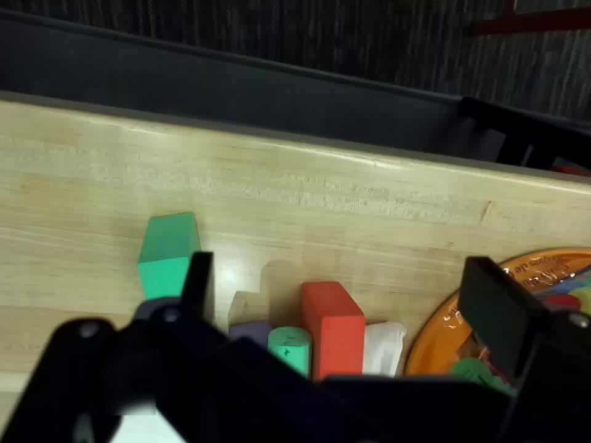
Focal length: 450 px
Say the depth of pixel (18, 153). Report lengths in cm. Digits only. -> 34.6
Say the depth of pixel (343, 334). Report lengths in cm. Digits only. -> 36.2
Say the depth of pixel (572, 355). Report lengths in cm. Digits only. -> 9.9
